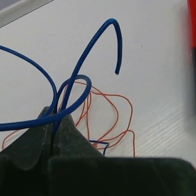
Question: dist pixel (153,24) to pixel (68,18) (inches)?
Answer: 6.3

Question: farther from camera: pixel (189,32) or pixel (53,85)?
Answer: pixel (189,32)

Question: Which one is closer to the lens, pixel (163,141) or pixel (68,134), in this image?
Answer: pixel (68,134)

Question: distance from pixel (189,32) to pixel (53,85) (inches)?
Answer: 10.4

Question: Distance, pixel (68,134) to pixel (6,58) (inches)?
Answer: 14.3

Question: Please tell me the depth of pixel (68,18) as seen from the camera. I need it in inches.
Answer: 18.1

